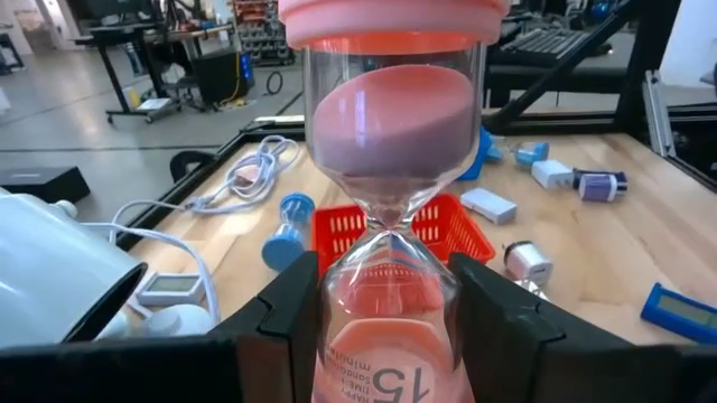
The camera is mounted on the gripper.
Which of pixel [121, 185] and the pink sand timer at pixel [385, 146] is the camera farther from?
pixel [121, 185]
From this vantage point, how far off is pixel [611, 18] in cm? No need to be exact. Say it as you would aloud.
fifty-eight centimetres
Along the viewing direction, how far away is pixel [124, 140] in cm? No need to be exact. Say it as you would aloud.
three hundred forty-three centimetres
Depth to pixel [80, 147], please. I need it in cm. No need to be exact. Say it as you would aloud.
three hundred thirty-five centimetres
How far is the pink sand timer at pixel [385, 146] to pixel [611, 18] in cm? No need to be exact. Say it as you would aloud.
seventy-one centimetres
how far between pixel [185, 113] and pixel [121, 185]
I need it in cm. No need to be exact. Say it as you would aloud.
one hundred sixty-six centimetres
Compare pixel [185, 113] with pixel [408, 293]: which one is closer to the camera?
pixel [408, 293]
